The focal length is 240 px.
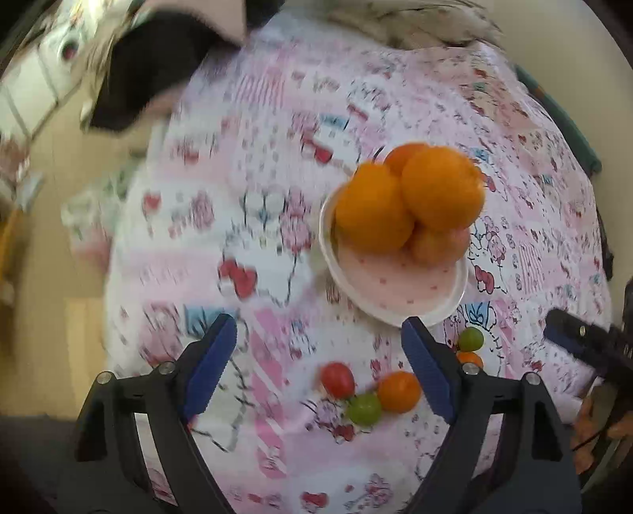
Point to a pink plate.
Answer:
(396, 293)

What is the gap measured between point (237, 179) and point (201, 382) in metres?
0.248

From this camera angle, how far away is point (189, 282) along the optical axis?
0.690ft

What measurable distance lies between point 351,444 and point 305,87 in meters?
0.535

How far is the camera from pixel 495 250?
32.2cm

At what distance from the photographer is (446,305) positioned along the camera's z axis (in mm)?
246

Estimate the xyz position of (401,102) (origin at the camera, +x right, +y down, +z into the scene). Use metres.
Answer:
(0.181, -0.326, 0.430)

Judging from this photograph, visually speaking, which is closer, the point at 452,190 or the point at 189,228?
the point at 452,190

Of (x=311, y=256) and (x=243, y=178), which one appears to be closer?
(x=311, y=256)

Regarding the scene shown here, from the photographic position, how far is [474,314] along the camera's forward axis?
0.898ft

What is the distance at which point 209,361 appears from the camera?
80mm

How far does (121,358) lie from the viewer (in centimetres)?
15.8

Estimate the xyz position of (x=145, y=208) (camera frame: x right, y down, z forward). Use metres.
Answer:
(-0.199, -0.052, 0.228)

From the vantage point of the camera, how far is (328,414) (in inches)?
7.54

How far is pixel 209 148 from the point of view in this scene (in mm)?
280

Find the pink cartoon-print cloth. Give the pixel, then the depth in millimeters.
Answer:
(277, 198), 273 millimeters

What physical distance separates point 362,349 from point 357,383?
0.036 m

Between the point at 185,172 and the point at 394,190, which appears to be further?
the point at 185,172

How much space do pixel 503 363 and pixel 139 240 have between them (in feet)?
1.612
